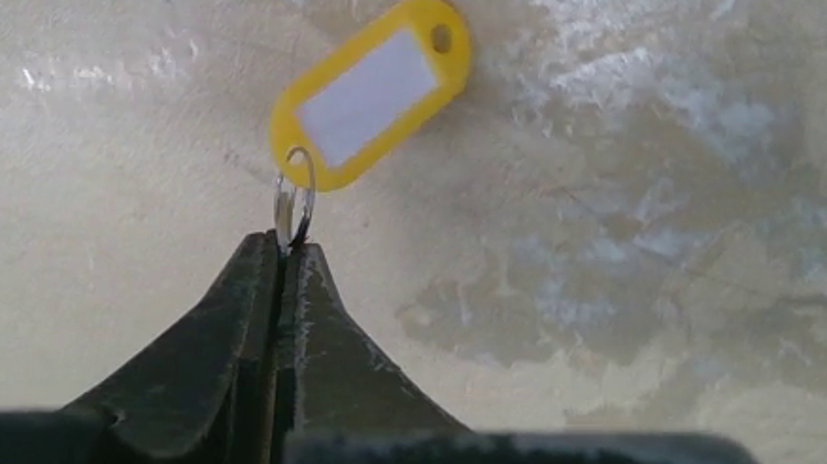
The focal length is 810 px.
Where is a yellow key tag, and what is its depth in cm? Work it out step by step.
Position in the image: (357, 104)
Endpoints: (279, 165), (462, 19)
Apparent size = √((462 − 279)² + (165 − 19)²) = 234 px
Actual size ≈ 4.7 cm
Depth = focal length × actual size ÷ apparent size = 810 × 4.7 ÷ 234 = 16.3 cm
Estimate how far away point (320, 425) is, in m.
0.069
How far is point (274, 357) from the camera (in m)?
0.091
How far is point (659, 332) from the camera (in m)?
0.189
